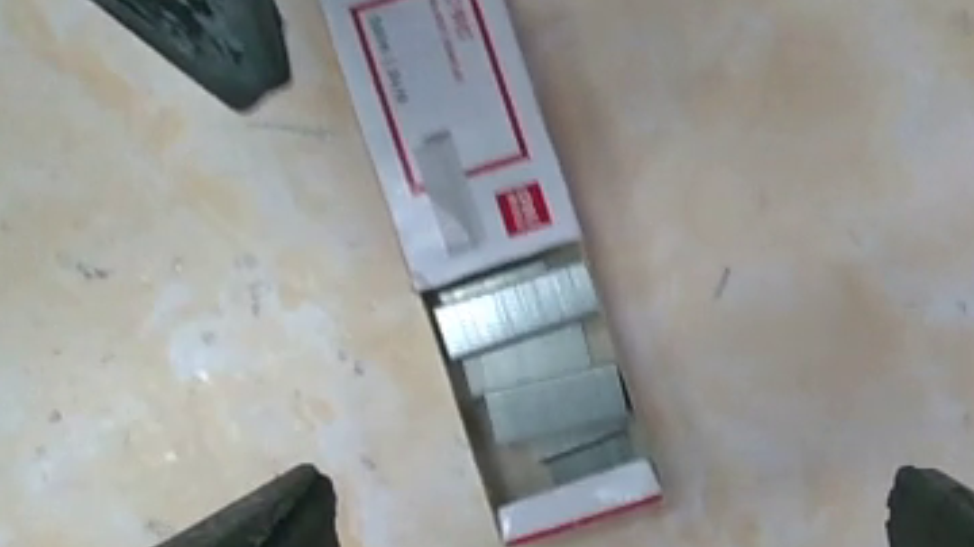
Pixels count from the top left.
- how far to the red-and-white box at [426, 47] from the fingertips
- The gap is 123 millimetres.
